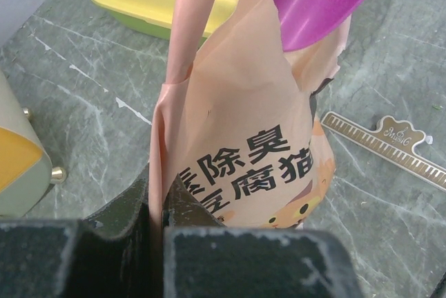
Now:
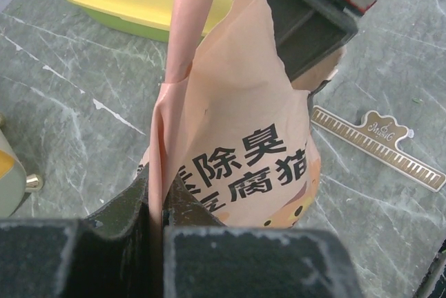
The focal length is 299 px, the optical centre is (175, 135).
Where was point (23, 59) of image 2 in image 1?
[51, 59]
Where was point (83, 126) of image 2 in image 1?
[106, 123]
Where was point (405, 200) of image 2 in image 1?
[421, 206]
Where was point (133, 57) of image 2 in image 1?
[155, 59]
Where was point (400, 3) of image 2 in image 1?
[423, 10]
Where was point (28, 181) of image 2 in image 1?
[53, 173]
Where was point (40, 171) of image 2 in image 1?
[64, 164]
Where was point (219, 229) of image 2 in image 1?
on the gripper
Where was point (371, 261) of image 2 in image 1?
[385, 264]
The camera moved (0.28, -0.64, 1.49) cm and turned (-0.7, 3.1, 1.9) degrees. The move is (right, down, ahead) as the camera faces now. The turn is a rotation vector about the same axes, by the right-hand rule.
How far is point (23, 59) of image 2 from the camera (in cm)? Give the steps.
Same point in image 1: (51, 59)
Lens distortion: small
Without the rotation = (51, 59) rotated by (0.7, -3.1, -1.9) degrees = (29, 58)
Disparity in x = 29 − 23 = 6 px, too small to triangulate
Depth by eye ≈ 48.4 cm
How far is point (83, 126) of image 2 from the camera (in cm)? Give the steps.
Same point in image 1: (106, 123)
Lens distortion: small
Without the rotation = (106, 123) rotated by (0.7, -3.1, -1.9) degrees = (88, 122)
Disparity in x = 88 − 83 = 5 px, too small to triangulate
Depth by eye ≈ 42.1 cm
